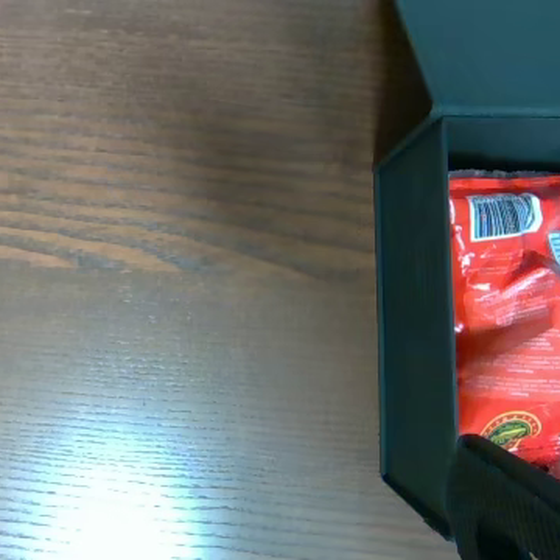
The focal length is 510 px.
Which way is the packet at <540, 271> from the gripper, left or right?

Right.

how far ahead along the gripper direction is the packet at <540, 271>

Approx. 0.141 m.

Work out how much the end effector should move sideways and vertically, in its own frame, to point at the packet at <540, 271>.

0.153 m right; 0.025 m down.

